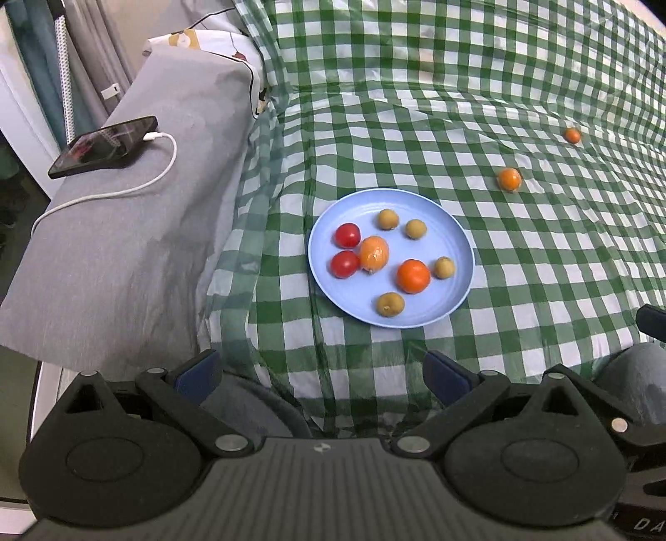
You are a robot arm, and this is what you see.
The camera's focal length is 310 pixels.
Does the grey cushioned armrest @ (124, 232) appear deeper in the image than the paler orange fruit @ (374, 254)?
no
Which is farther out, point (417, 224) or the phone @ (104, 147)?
point (417, 224)
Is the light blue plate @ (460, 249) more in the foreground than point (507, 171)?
yes
